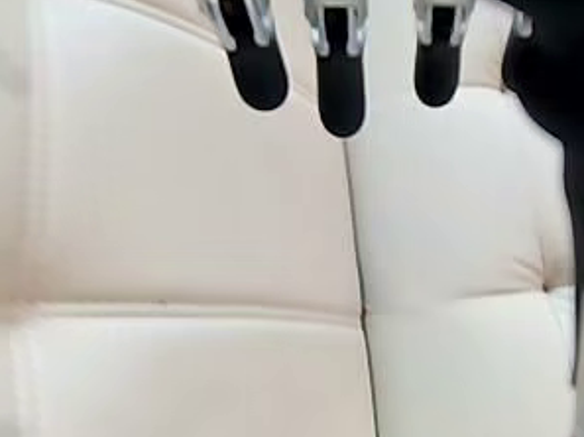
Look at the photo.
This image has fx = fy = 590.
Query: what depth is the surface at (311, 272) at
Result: 19.8 inches
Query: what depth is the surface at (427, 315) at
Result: 20.9 inches
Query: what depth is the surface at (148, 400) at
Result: 13.6 inches
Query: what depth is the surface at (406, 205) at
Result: 22.0 inches
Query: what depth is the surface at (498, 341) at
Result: 20.0 inches
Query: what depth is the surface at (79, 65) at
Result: 14.4 inches
